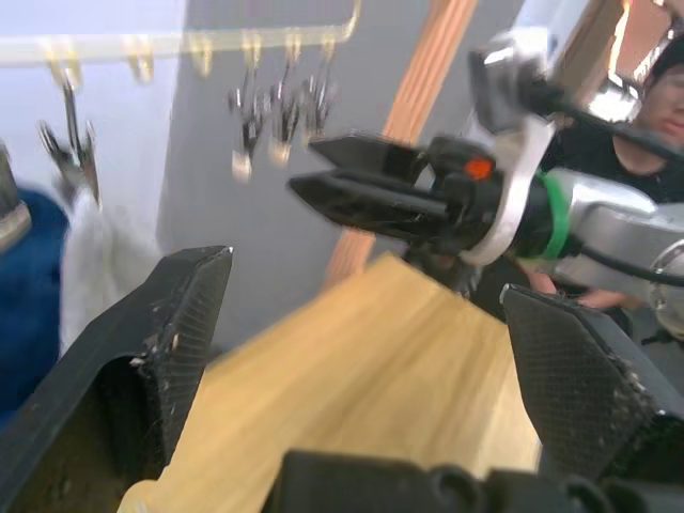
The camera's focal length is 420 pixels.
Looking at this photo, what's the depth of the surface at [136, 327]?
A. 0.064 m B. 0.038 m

A

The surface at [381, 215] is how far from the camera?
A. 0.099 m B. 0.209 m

B

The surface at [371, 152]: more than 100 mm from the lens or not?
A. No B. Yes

B

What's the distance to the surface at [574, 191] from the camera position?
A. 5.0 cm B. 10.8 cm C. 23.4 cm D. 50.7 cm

C

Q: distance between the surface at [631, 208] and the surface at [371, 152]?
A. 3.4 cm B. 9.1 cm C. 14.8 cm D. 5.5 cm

C

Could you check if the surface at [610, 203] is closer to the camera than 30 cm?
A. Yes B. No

A

